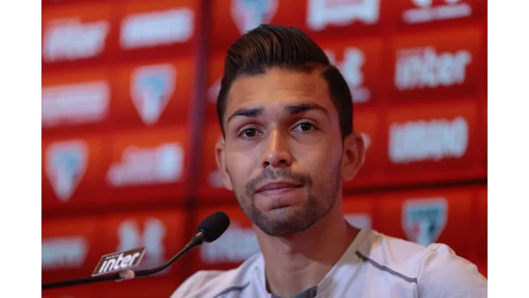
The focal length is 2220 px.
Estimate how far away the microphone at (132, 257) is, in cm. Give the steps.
Edge pixels: (43, 289), (229, 217)
Actual size parallel to the image plane ≈ 22.0 cm
Size in the image = sqrt((229 - 43)^2 + (289 - 217)^2) = 199 px
Distance = focal length * actual size / size in the image = 2220 * 22.0 / 199 = 245.4 cm
